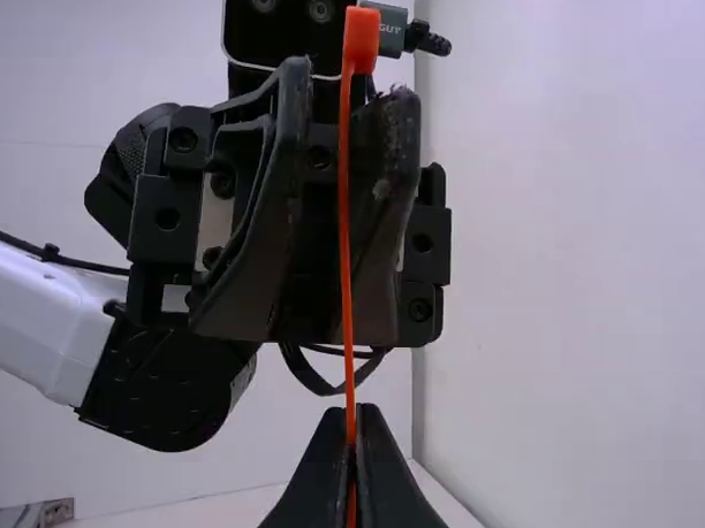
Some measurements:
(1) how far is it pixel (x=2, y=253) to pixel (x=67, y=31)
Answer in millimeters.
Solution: I get 670 mm.
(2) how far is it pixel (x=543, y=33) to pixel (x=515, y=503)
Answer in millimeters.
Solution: I get 698 mm.
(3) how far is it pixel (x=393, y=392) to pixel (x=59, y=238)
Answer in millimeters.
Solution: I get 670 mm.
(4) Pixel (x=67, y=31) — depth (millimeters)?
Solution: The camera is 710 mm from pixel (x=67, y=31).
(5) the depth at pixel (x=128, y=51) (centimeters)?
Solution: Close to 74 cm.
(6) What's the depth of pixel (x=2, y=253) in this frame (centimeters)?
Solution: It's about 22 cm away.
